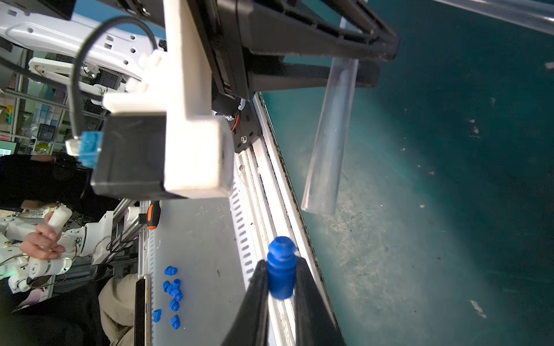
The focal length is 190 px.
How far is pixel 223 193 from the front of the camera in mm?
73

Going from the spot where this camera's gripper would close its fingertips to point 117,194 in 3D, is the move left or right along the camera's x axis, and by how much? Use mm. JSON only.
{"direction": "left", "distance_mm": 58}

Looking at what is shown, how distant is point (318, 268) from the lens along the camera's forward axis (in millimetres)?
240

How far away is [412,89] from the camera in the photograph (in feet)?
0.694

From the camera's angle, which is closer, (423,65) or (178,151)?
(178,151)

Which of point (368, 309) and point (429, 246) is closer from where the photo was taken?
point (429, 246)

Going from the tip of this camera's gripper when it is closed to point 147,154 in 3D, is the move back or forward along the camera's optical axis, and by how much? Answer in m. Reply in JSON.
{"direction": "back", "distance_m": 0.026}

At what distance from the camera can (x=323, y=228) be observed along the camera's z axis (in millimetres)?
246

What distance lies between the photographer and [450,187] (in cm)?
17.7

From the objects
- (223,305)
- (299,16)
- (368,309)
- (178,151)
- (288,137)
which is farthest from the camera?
(223,305)

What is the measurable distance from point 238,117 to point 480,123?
13.01 inches

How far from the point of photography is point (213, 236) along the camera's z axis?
38.3 cm

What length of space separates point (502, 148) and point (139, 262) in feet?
2.601

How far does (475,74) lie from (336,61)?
170 mm

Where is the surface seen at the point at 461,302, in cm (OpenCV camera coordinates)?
(15.2, 10.9, 16.1)

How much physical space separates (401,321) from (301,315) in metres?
0.188

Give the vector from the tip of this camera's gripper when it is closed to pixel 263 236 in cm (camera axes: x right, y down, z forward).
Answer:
(-2.1, 5.7, 20.5)

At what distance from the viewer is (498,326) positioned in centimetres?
14.7

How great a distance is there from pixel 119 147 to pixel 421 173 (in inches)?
9.27

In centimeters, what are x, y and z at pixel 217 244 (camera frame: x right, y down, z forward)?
(-11.5, 14.8, 37.1)

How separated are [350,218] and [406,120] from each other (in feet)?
0.387

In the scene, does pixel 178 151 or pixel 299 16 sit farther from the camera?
pixel 299 16

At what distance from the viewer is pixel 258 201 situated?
325 millimetres

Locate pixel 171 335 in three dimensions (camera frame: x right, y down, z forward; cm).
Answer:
(-22.3, 34.2, 41.1)

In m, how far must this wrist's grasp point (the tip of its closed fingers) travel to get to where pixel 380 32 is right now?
0.127

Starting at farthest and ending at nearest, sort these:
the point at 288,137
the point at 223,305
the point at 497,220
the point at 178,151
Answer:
1. the point at 223,305
2. the point at 288,137
3. the point at 497,220
4. the point at 178,151

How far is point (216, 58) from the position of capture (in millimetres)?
112
